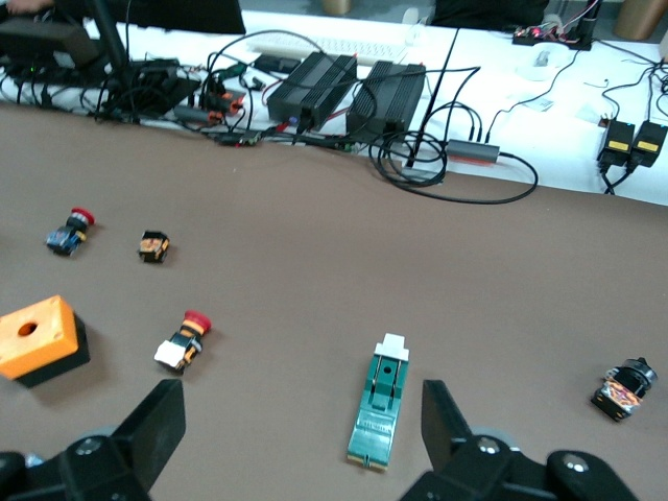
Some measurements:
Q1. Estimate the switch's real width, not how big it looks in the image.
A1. Probably around 4.2 centimeters.

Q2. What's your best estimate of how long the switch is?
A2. I make the switch about 14.3 centimeters.

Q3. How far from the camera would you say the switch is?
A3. It's 43.6 centimeters away.

